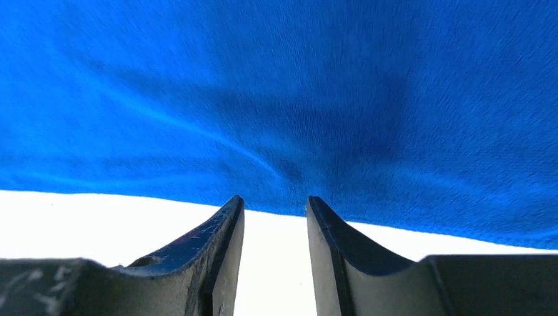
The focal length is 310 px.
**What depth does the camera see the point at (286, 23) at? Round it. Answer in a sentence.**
In camera coordinates, the point at (286, 23) has a depth of 14 cm.

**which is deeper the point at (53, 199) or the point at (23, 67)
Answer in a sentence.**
Checking the point at (53, 199) against the point at (23, 67), the farther from the camera turns out to be the point at (53, 199).

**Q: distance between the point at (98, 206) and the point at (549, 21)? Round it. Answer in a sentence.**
As the crow flies, the point at (98, 206) to the point at (549, 21) is 31 cm.

